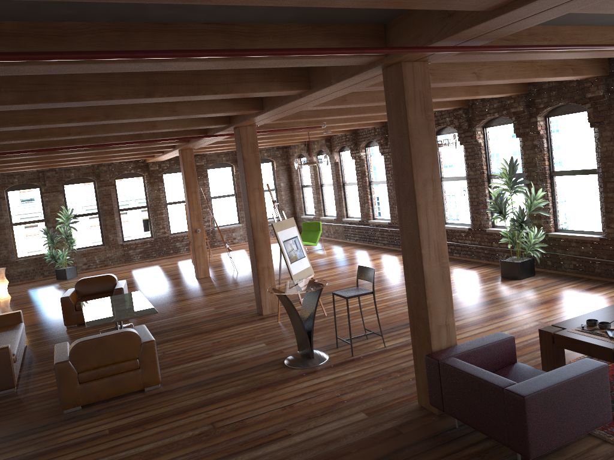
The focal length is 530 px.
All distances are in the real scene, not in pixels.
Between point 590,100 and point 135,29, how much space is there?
6.96 m

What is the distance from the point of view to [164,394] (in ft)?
19.3

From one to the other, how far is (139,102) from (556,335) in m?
4.46

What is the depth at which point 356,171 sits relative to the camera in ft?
48.2

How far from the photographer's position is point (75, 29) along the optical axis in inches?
133

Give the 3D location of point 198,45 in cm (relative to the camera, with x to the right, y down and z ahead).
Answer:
(-76, -112, 372)

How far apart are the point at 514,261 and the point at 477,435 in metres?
5.41

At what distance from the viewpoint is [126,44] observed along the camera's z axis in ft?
11.5

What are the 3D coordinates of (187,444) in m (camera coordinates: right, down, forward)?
(-1.06, 2.11, 4.69)

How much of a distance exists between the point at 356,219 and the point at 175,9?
39.8 ft

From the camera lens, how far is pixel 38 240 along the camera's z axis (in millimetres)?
15648

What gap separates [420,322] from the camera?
4.71m

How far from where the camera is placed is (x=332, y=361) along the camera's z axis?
6.26 meters

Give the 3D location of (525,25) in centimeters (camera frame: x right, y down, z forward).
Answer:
(150, -124, 364)

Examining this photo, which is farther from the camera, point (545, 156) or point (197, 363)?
point (545, 156)

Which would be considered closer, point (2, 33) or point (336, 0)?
point (336, 0)

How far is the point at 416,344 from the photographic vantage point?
4806 mm

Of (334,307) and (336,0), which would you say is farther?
(334,307)

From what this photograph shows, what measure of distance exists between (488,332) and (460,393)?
105 inches

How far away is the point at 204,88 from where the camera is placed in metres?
5.23

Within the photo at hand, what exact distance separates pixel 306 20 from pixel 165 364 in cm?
484

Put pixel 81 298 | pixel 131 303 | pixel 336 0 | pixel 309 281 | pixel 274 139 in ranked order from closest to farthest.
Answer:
pixel 336 0, pixel 309 281, pixel 131 303, pixel 81 298, pixel 274 139

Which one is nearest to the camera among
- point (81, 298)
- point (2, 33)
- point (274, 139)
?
point (2, 33)
